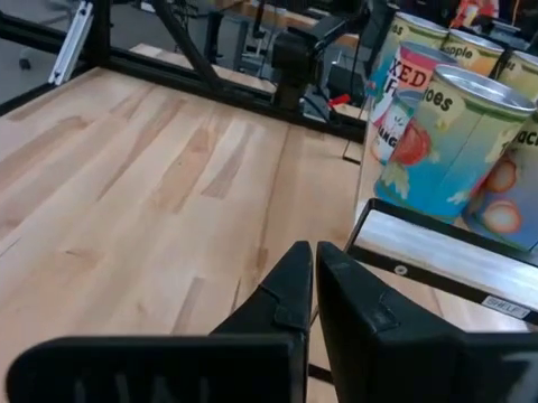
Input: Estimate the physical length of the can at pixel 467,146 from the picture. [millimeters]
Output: Looks like 103mm.
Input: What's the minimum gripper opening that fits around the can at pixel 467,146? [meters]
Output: Around 0.06m, I'd say.
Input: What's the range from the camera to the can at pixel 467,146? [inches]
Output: About 9in from the camera.
